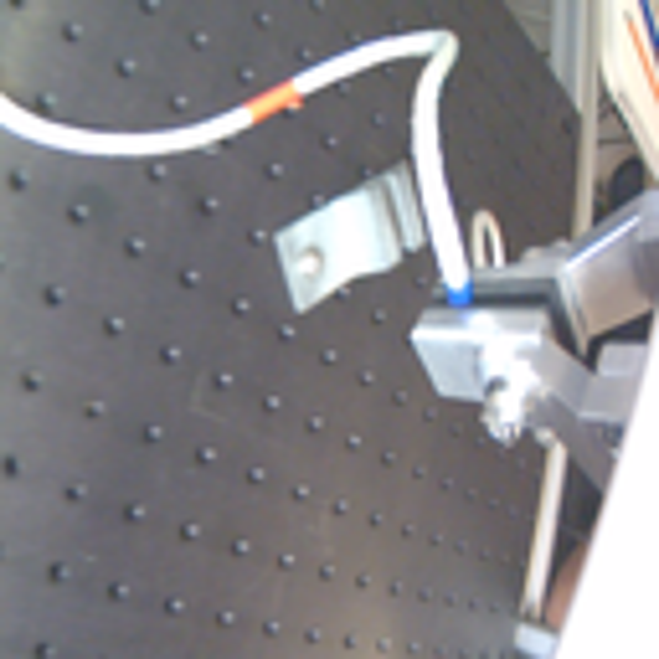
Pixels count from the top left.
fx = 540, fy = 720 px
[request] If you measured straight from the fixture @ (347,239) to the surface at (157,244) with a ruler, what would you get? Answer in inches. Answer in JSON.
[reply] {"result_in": 3.5}
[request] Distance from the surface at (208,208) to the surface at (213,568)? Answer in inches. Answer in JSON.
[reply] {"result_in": 4.5}
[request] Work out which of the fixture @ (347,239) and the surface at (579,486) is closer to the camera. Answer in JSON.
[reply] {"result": "fixture @ (347,239)"}
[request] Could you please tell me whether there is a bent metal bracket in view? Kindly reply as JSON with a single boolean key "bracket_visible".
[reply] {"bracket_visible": true}
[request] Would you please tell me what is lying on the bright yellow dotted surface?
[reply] The dotted surface is dark grey, not yellow.
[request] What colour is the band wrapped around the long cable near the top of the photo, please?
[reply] The band around the cable is orange.
